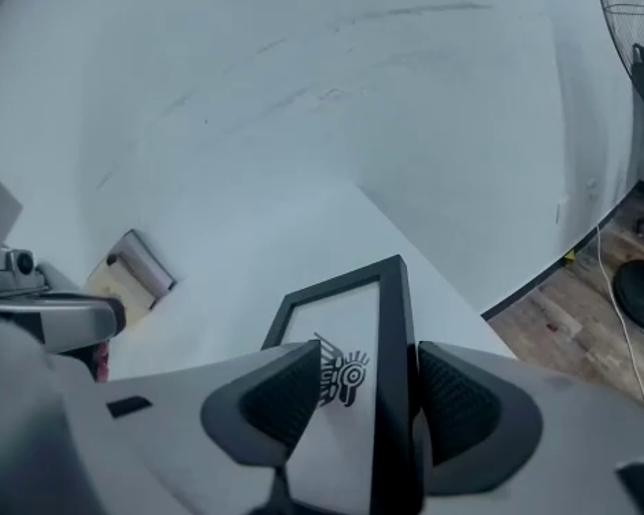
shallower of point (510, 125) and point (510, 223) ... point (510, 125)
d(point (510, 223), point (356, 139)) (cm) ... 55.2
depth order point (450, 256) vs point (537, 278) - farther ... point (537, 278)
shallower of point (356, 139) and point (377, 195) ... point (356, 139)
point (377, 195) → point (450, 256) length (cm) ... 29.8
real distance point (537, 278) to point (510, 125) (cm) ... 75.0
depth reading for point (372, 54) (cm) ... 28.3
